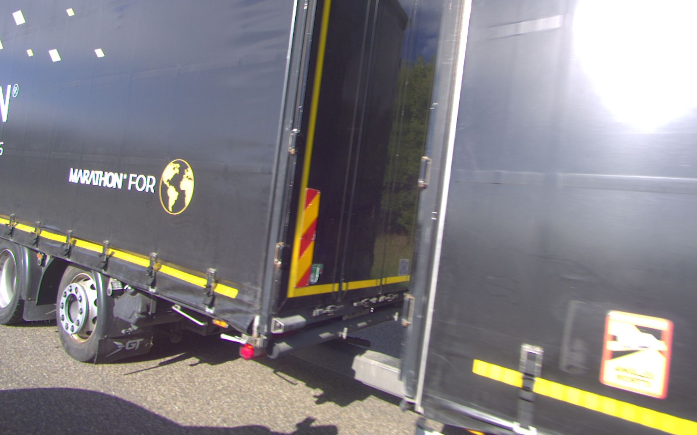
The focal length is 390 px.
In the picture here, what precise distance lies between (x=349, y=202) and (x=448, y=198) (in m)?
0.87

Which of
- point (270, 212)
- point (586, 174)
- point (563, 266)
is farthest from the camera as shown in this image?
point (270, 212)

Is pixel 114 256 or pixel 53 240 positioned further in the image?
pixel 53 240

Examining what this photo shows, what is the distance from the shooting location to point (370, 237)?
274cm

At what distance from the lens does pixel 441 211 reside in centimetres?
162

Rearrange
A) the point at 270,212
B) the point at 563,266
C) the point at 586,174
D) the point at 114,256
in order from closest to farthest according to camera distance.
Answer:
the point at 586,174, the point at 563,266, the point at 270,212, the point at 114,256

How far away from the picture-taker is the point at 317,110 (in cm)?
202

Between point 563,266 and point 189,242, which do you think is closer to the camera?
point 563,266

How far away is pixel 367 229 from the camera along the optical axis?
8.06ft

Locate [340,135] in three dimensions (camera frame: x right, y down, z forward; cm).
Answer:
(-5, -46, 226)

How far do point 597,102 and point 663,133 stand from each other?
223 mm

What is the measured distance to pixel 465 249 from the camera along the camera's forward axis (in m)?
1.69

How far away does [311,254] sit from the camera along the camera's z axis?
2.28 m

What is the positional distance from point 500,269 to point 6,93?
535 centimetres

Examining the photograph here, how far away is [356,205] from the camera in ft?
8.50

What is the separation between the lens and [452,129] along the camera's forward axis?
5.42ft

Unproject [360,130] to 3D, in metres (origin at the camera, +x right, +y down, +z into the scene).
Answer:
(0.08, -0.53, 2.48)

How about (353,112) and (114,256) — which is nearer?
(353,112)

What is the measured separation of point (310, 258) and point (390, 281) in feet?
3.76

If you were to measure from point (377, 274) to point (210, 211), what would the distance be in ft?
4.13

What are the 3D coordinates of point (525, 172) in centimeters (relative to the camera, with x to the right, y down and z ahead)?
(65, -16, 140)

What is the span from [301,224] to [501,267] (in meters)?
1.09

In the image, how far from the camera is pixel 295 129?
213cm
